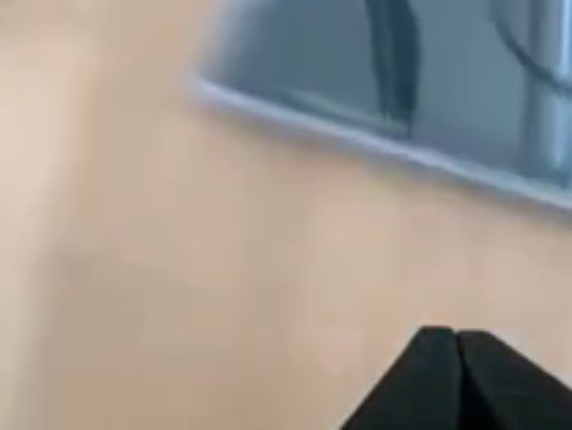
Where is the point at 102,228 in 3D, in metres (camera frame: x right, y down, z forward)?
(-0.034, 0.003, 0.171)

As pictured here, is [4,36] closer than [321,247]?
No

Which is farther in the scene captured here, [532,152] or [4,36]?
[4,36]

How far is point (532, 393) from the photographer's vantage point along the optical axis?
0.084m

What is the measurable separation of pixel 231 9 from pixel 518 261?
0.243ft

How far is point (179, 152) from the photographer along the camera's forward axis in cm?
17.1

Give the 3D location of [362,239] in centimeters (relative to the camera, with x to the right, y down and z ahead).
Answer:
(1.4, 0.4, 15.9)

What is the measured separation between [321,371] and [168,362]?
28mm

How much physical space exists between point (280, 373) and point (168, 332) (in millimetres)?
22

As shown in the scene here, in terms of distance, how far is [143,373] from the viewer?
0.534 ft

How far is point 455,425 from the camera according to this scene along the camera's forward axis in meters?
0.077

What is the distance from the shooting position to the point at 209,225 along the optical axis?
0.166m

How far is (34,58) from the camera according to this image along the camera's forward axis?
183 mm

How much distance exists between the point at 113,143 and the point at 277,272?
0.042 metres

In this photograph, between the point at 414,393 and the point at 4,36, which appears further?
the point at 4,36

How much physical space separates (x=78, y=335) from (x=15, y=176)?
3.4 cm

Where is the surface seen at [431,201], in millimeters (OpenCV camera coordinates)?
(26, -2, 157)

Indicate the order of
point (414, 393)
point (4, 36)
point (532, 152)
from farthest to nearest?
1. point (4, 36)
2. point (532, 152)
3. point (414, 393)

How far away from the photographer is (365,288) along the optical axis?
6.17 inches

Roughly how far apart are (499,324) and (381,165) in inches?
1.40

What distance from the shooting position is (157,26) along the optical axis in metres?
0.178

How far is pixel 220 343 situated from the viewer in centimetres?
16.1

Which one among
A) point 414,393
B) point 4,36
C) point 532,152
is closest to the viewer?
point 414,393
